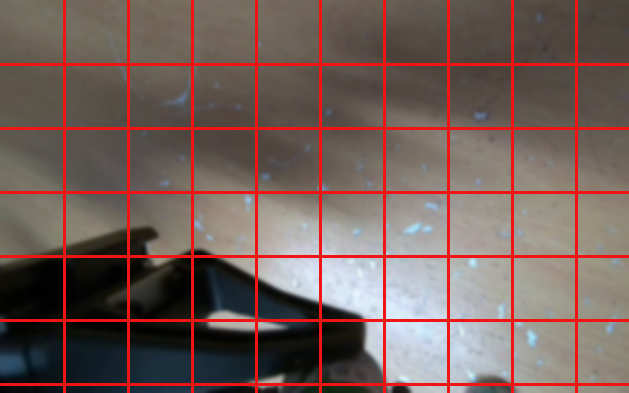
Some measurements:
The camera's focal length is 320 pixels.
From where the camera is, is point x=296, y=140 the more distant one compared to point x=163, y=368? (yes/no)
Yes.

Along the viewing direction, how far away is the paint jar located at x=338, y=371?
8.1 centimeters.

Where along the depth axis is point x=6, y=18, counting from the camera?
34.8 centimeters.

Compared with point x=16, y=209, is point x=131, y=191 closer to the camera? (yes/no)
Yes.

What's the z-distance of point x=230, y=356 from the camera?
8.0 centimeters.

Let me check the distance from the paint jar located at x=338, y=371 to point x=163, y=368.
4.5 centimeters.

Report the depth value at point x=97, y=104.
31.8 centimeters.

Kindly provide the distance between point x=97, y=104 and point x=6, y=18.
13.9 centimeters.

